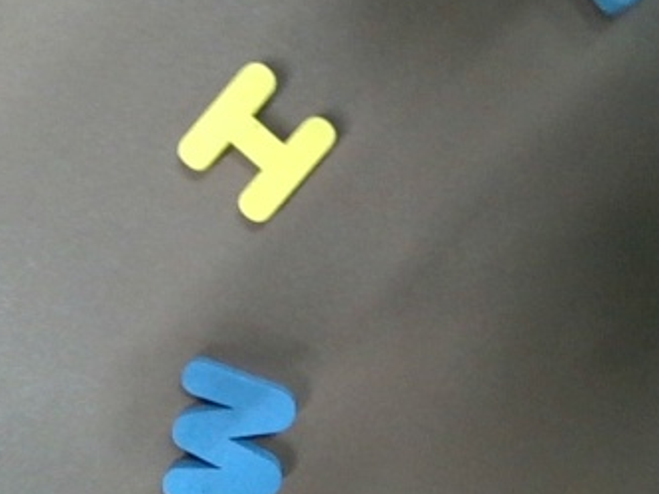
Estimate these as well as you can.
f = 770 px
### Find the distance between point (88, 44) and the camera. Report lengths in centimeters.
Around 19.9 cm.

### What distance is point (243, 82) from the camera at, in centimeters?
Around 19.7 cm.

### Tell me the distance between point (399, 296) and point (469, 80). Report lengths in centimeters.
Around 6.0 cm.

